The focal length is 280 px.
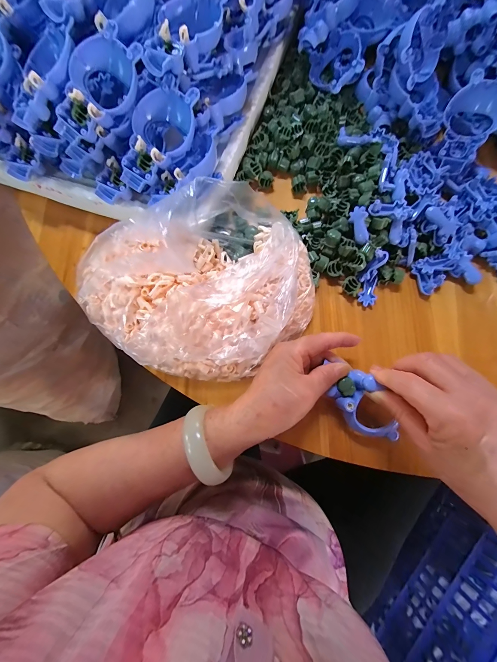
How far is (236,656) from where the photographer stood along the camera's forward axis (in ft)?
0.57

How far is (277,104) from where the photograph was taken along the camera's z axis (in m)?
0.37

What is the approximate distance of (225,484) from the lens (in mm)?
358

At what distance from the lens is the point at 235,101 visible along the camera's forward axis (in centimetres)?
30.2

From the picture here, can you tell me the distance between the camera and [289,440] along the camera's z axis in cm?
28.2

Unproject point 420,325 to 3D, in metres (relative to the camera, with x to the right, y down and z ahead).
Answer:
(0.192, -0.006, 0.310)

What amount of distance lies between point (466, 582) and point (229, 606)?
821 millimetres

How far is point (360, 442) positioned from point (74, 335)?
0.76 meters

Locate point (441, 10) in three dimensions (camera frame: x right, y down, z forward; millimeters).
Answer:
(216, -357, 309)

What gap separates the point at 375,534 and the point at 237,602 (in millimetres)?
383

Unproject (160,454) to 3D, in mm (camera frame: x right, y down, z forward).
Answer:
(-76, 107, 244)

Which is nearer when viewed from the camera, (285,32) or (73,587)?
(73,587)

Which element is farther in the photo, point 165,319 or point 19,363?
point 19,363

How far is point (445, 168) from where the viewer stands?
1.050 ft

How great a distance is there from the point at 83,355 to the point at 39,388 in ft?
0.44

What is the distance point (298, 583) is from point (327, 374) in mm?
167

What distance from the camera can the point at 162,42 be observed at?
0.832 feet

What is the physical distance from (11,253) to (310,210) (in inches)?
21.12

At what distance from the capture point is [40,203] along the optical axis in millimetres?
351

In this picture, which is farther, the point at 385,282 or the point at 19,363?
the point at 19,363

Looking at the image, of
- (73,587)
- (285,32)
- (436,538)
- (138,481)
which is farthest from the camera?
(436,538)

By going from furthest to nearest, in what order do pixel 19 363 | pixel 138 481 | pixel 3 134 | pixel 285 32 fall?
1. pixel 19 363
2. pixel 285 32
3. pixel 3 134
4. pixel 138 481

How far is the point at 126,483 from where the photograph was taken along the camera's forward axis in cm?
24.7
